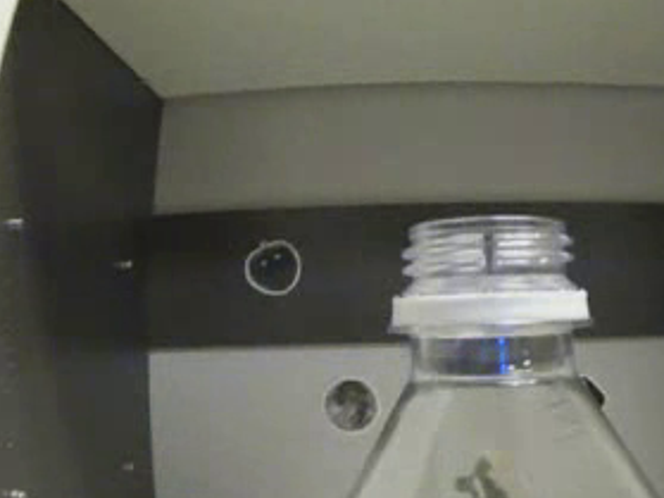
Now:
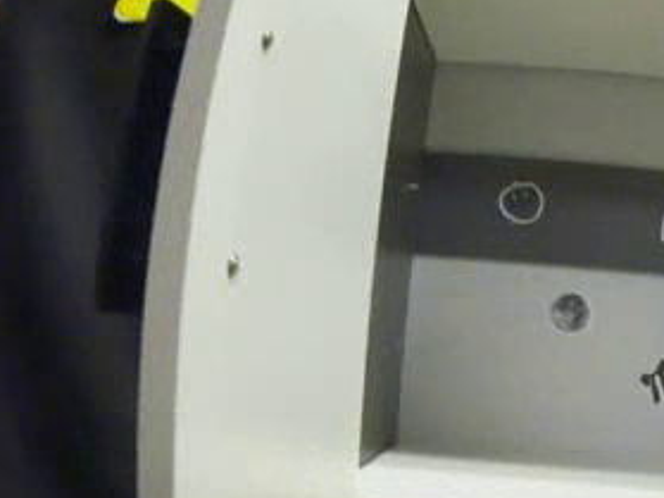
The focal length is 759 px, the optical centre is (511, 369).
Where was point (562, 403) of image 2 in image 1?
out of view
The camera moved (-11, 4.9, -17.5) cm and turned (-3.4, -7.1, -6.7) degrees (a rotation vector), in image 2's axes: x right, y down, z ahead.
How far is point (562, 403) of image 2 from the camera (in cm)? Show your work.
In image 1: out of view, so can't triangulate
Depth by eye ~ 75.0 cm
